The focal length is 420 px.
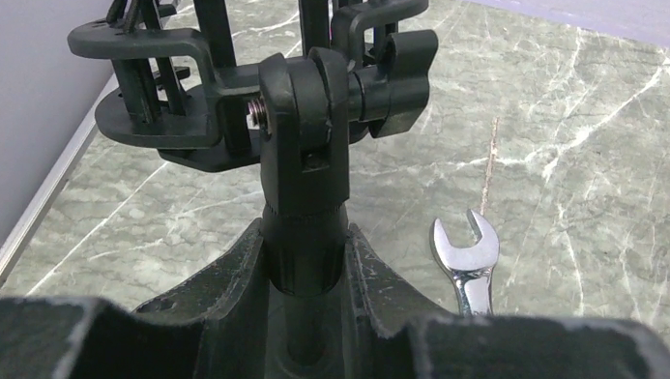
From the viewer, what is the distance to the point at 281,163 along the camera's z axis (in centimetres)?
10.0

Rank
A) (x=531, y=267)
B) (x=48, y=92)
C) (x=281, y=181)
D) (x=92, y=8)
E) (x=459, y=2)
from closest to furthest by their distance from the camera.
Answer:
(x=281, y=181) → (x=531, y=267) → (x=48, y=92) → (x=92, y=8) → (x=459, y=2)

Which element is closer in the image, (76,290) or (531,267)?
(76,290)

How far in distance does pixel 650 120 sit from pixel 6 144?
0.48 m

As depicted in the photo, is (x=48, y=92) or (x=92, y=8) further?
(x=92, y=8)

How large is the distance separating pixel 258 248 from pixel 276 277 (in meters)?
0.02

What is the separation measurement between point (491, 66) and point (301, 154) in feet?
0.97

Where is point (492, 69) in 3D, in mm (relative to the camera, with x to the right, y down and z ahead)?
(129, -99, 342)

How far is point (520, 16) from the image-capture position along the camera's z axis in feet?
1.21

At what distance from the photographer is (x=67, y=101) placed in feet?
1.05

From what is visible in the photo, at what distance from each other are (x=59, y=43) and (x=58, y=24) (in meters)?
0.01

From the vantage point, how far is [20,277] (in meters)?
0.25

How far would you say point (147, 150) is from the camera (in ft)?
0.97

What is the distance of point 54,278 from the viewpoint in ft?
0.84

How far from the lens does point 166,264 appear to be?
0.26m

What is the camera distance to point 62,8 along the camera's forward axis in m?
0.30

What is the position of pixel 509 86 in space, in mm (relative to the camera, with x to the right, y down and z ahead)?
(141, -83, 335)

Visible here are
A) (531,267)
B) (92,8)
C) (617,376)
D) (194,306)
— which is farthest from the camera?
(92,8)

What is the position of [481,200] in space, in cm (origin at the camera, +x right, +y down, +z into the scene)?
(10.2, 0.8, 29.2)

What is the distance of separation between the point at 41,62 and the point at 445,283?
318 millimetres

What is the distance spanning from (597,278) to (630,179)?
3.39 inches

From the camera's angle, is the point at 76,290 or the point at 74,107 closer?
the point at 76,290

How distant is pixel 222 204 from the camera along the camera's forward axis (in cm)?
28.1
